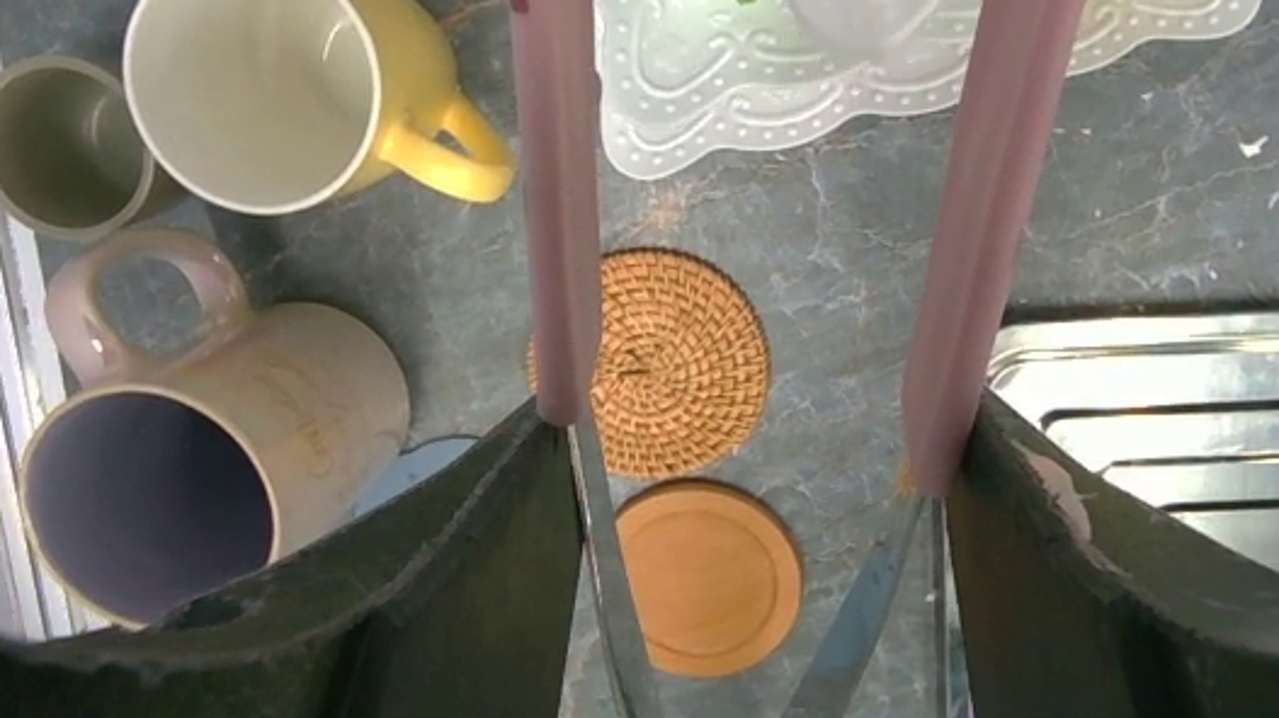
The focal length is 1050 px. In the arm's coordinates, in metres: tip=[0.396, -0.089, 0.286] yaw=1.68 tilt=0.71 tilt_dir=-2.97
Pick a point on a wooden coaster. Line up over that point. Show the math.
Wooden coaster: pixel (712, 573)
Going straight down, the gripper lands at: (805, 196)
Offset right in the picture ≈ -0.040 m
Offset up in the picture ≈ -0.163 m
Picture right, in the arm's axes = (cos(yaw), sin(yaw)) = (cos(1.68), sin(1.68)) = (-0.109, 0.994)
Picture up, in the arm's axes = (-sin(yaw), cos(yaw)) = (-0.994, -0.109)
Move = offset right · picture right + offset up · picture up = -0.040 · (-0.109, 0.994) + (-0.163) · (-0.994, -0.109) = (0.166, -0.022) m
New position = tip + move = (0.396, -0.089) + (0.166, -0.022) = (0.562, -0.111) m
Length of the move = √(0.166² + (-0.022)²) = 0.167 m
Lined up already (within 0.02 m)? 0.167 ≥ 0.02, so no
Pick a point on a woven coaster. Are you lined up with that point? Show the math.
Woven coaster: pixel (668, 362)
Going straight down, the gripper lands at: (805, 196)
Offset right in the picture ≈ -0.056 m
Offset up in the picture ≈ -0.068 m
Picture right, in the arm's axes = (cos(yaw), sin(yaw)) = (cos(1.68), sin(1.68)) = (-0.109, 0.994)
Picture up, in the arm's axes = (-sin(yaw), cos(yaw)) = (-0.994, -0.109)
Move = offset right · picture right + offset up · picture up = -0.056 · (-0.109, 0.994) + (-0.068) · (-0.994, -0.109) = (0.074, -0.048) m
New position = tip + move = (0.396, -0.089) + (0.074, -0.048) = (0.470, -0.137) m
Length of the move = √(0.074² + (-0.048)²) = 0.088 m
Lined up (within 0.02 m)? 0.088 ≥ 0.02, so no
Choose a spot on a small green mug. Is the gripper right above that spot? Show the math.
Small green mug: pixel (61, 144)
Going straight down, the gripper lands at: (805, 196)
Offset right in the picture ≈ -0.284 m
Offset up in the picture ≈ 0.022 m
Picture right, in the arm's axes = (cos(yaw), sin(yaw)) = (cos(1.68), sin(1.68)) = (-0.109, 0.994)
Picture up, in the arm's axes = (-sin(yaw), cos(yaw)) = (-0.994, -0.109)
Move = offset right · picture right + offset up · picture up = -0.284 · (-0.109, 0.994) + 0.022 · (-0.994, -0.109) = (0.009, -0.285) m
New position = tip + move = (0.396, -0.089) + (0.009, -0.285) = (0.405, -0.374) m
Length of the move = √(0.009² + (-0.285)²) = 0.285 m
Lined up (within 0.02 m)? 0.285 ≥ 0.02, so no
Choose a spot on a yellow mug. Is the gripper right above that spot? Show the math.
Yellow mug: pixel (258, 83)
Going straight down, the gripper lands at: (805, 196)
Offset right in the picture ≈ -0.188 m
Offset up in the picture ≈ 0.045 m
Picture right, in the arm's axes = (cos(yaw), sin(yaw)) = (cos(1.68), sin(1.68)) = (-0.109, 0.994)
Picture up, in the arm's axes = (-sin(yaw), cos(yaw)) = (-0.994, -0.109)
Move = offset right · picture right + offset up · picture up = -0.188 · (-0.109, 0.994) + 0.045 · (-0.994, -0.109) = (-0.024, -0.192) m
New position = tip + move = (0.396, -0.089) + (-0.024, -0.192) = (0.372, -0.281) m
Length of the move = √((-0.024)² + (-0.192)²) = 0.193 m
Lined up (within 0.02 m)? 0.193 ≥ 0.02, so no
